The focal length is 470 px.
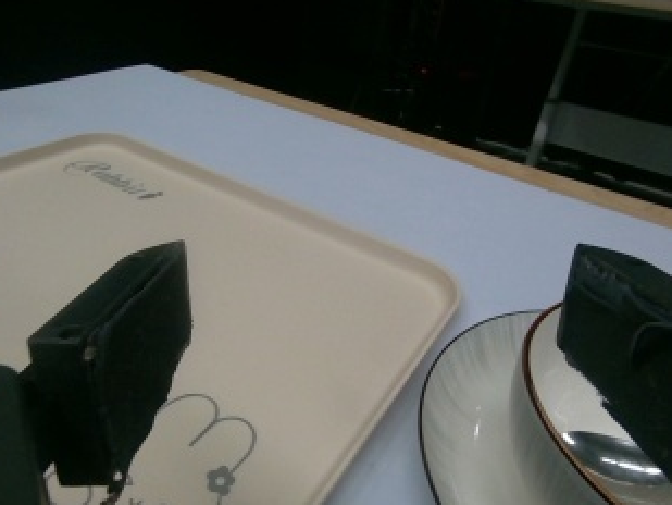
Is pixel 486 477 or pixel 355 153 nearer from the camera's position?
pixel 486 477

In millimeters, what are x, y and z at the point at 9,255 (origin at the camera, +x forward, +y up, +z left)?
(296, -2, 208)

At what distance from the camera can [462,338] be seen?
233mm

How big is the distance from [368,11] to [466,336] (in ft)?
4.820

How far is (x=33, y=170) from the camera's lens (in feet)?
1.286

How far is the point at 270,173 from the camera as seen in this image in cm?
43.2

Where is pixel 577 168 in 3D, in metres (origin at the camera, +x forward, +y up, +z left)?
(2.022, 0.357, -1.028)

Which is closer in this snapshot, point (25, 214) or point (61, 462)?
point (61, 462)

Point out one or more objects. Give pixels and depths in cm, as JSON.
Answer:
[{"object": "bowl", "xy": [562, 412], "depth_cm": 21.4}]

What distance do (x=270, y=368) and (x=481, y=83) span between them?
80.96 inches

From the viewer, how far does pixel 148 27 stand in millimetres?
1146

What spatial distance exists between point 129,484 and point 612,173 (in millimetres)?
2204

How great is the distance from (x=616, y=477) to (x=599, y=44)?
5.565ft

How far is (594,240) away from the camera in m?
0.385

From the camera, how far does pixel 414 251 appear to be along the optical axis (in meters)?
0.346

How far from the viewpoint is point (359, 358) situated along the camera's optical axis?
0.253 meters

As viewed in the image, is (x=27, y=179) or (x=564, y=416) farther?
(x=27, y=179)

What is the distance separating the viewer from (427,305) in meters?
0.293
